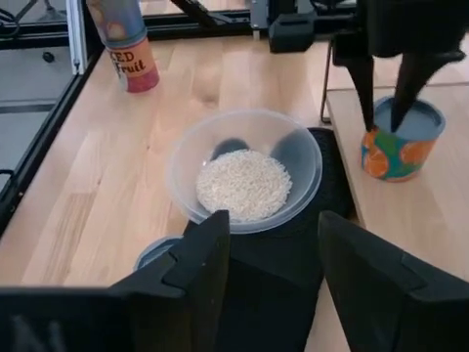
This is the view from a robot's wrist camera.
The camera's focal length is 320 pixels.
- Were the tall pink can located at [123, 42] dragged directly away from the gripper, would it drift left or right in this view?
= left
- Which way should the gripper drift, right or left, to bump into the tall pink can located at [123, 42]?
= left
